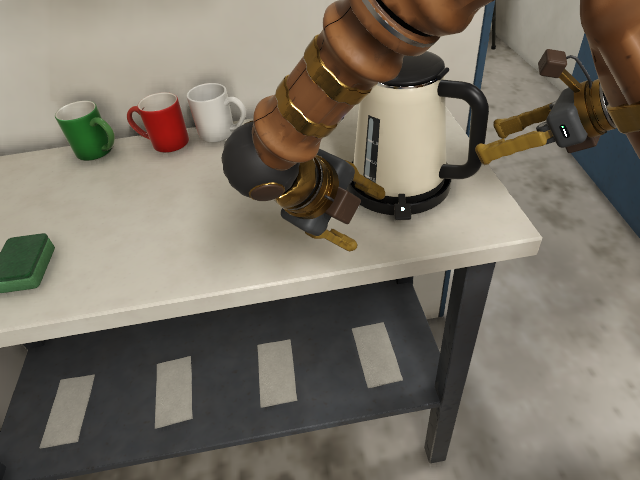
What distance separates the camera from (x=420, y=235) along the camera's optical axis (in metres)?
0.752

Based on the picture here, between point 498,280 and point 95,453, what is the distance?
1.441 meters

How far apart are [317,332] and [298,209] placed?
2.811 ft

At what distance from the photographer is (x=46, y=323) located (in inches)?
26.99

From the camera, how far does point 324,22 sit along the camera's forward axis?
1.016 feet

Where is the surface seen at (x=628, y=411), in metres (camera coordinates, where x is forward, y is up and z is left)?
(1.431, -0.511, -0.920)

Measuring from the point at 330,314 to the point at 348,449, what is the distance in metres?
0.419

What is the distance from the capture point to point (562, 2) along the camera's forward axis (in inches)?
105.31

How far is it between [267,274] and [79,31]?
61.6 cm

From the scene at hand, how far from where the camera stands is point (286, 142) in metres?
0.383

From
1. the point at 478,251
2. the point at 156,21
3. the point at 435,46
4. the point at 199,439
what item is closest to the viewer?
the point at 478,251

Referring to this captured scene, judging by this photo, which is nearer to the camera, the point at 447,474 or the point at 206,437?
the point at 206,437

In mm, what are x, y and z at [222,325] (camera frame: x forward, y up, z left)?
(1342, -239, 273)

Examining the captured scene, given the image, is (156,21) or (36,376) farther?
(36,376)

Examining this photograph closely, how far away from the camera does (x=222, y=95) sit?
945 mm

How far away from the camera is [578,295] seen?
1752 mm

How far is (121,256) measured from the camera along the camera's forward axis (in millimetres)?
771

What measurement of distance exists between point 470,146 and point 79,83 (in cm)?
78.0

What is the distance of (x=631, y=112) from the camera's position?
236 mm

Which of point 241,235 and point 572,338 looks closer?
point 241,235

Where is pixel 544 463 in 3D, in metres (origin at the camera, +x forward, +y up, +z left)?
(1.344, -0.626, -0.628)

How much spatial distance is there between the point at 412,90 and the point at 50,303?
608mm

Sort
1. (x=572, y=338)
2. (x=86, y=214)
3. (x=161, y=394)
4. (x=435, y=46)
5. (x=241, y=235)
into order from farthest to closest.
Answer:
1. (x=572, y=338)
2. (x=161, y=394)
3. (x=435, y=46)
4. (x=86, y=214)
5. (x=241, y=235)
